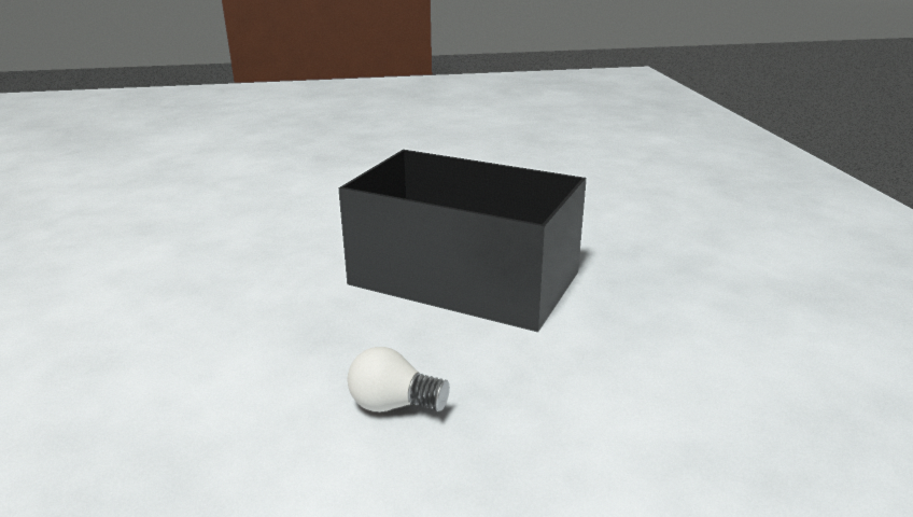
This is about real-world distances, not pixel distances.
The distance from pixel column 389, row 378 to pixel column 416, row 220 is 8.8 centimeters.
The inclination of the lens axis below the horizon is 28°.
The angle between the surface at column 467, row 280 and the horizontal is 90°.
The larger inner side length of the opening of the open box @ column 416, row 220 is 9.9 centimeters.
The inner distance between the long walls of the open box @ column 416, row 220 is 5.9 centimeters.
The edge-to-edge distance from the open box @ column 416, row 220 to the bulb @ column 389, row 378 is 6.1 centimeters.
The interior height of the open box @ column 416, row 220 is 5.1 centimeters.
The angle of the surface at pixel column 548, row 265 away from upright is 0°.
